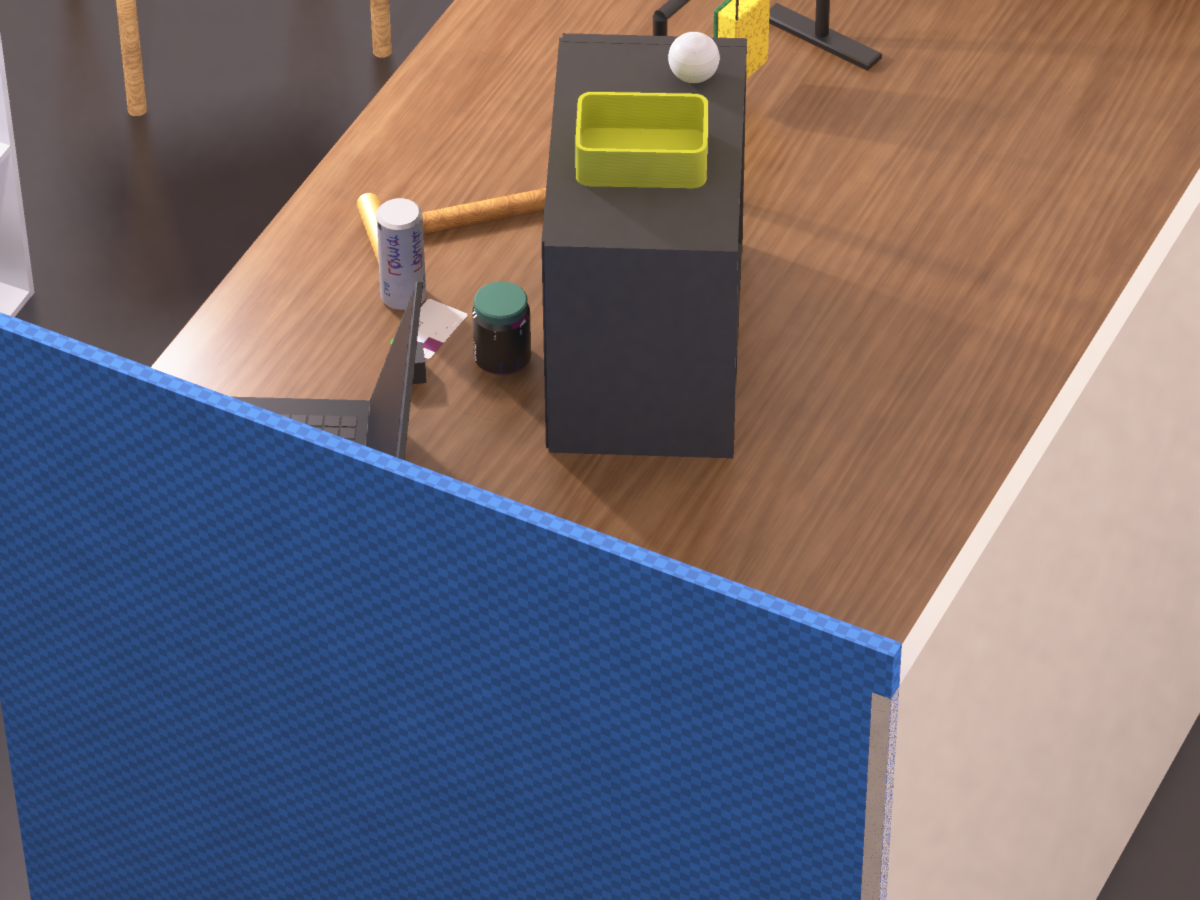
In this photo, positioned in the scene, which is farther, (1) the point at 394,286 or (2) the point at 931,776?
(1) the point at 394,286

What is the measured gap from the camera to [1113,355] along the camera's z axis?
4.770 meters

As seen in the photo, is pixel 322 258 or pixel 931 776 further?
pixel 322 258

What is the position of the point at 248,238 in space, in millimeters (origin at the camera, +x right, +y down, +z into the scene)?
(-503, -303, 6487)

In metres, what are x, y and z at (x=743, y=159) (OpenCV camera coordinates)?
(0.165, -0.335, 5.218)

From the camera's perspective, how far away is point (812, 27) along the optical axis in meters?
5.591

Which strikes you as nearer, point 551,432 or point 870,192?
point 551,432

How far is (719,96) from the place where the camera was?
5.039 metres

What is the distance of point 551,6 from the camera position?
18.506ft

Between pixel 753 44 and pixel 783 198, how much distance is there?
0.651 feet

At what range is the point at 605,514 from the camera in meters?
5.026

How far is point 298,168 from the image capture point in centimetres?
659.2

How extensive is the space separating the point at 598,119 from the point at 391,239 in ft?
1.067

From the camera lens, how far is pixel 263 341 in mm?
5224

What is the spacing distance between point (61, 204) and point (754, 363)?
1.671 m

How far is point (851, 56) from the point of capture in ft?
18.217

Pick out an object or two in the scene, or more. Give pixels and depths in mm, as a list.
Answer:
- card (437, 325): 5239 mm
- bin (641, 140): 4983 mm

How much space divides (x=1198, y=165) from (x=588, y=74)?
81.7cm
